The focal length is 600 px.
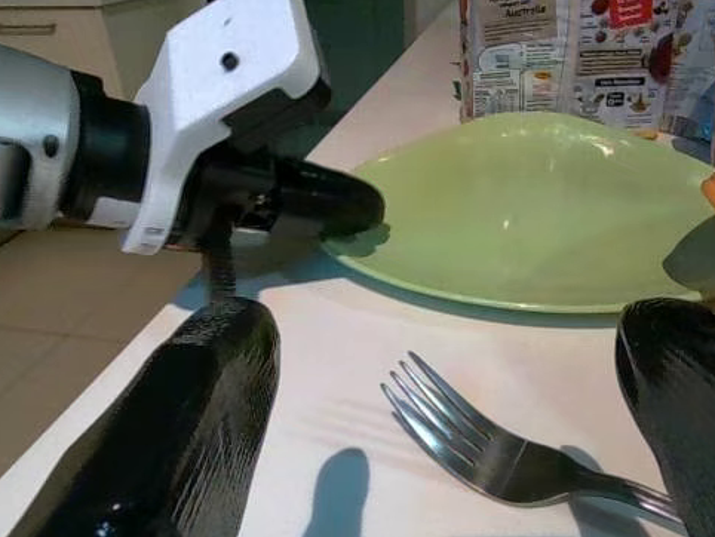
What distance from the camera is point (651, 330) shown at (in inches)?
3.31

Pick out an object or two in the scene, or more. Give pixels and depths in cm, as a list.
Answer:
- metal fork (506, 459): 17.4 cm

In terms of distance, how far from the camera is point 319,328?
240 mm

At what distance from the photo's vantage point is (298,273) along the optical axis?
28.0 cm

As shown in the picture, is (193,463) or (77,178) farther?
(77,178)

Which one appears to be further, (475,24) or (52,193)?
(475,24)

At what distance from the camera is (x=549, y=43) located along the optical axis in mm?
394

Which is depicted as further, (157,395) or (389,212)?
(389,212)

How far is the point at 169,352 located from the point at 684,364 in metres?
0.07

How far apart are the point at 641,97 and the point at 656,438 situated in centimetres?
37.9

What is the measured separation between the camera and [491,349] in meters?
0.22

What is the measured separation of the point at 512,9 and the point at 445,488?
332 mm

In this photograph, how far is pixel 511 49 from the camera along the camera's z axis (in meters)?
0.40

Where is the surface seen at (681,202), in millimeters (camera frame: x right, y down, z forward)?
(176, -36, 312)

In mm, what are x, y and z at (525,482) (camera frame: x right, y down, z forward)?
(48, 61, 166)

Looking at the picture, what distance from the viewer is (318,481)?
0.18 meters

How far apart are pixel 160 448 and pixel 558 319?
7.81 inches

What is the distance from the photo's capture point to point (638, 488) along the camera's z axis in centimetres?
16.0
